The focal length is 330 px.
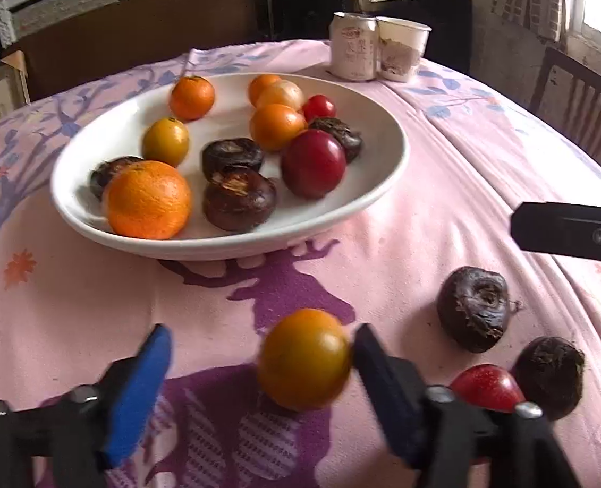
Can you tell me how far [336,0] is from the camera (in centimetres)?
201.2

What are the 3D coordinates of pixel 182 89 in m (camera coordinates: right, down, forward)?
(-0.104, -0.143, 0.261)

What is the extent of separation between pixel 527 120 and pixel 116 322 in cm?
46.8

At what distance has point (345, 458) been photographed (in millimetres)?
107

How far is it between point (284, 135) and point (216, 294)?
12.5cm

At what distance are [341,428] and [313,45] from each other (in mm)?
592

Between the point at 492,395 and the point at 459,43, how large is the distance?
5.183 ft

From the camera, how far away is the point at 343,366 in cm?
10.4

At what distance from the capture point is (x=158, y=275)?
0.538 feet

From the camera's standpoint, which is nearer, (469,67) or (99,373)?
(99,373)

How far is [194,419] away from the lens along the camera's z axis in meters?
0.115

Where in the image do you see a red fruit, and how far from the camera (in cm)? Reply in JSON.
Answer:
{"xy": [485, 386], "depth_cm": 9.5}

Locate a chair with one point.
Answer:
(583,105)

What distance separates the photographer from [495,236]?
0.644 feet

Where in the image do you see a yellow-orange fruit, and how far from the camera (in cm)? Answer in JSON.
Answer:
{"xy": [304, 358], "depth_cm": 10.0}

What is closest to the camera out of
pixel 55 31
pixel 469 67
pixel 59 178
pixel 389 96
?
pixel 59 178

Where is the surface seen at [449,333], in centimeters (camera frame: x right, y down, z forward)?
(7.1, 4.1, 13.9)

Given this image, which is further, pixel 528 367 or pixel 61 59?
pixel 61 59

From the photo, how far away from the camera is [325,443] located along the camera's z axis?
0.112 m

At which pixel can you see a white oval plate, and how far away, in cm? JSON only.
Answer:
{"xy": [377, 196], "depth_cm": 15.7}

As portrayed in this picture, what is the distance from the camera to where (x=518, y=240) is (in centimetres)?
10.7
